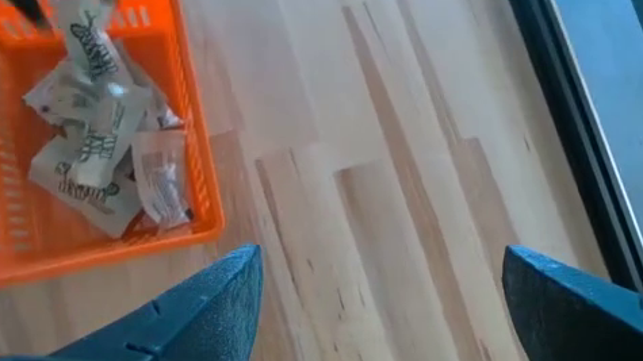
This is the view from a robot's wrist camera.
Q1. From the camera's viewpoint, is the packet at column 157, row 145 to the left of the gripper? Return a boolean.
A1. true

Q2. Would going 20 cm forward leave the gripper's fingertips short of the packet? Return a boolean.
A2. false

Q3. If the packet were picked up and set down at the small square orange plastic bin at column 22, row 239, which way would it have moved across the image: left or right?
A3. left

